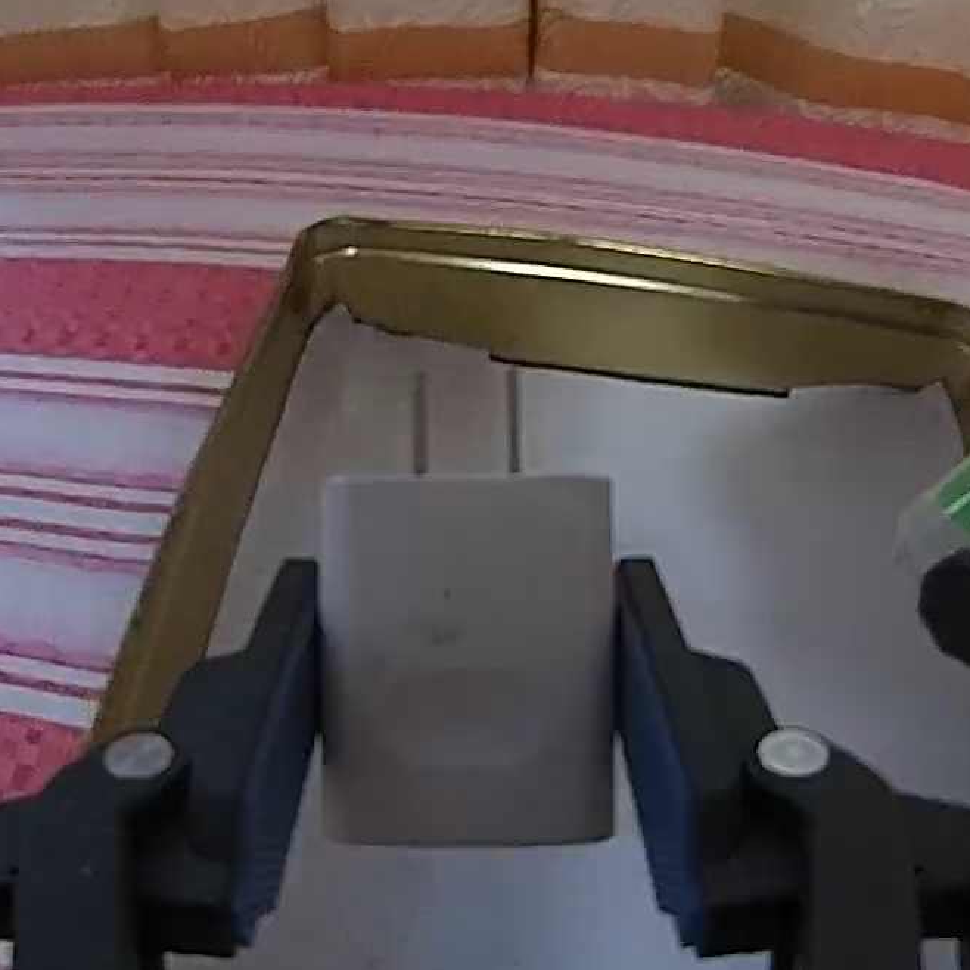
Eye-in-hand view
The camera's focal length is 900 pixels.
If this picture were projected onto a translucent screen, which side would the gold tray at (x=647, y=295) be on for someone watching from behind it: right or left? Left.
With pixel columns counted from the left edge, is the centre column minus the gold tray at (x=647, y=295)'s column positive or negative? Negative.
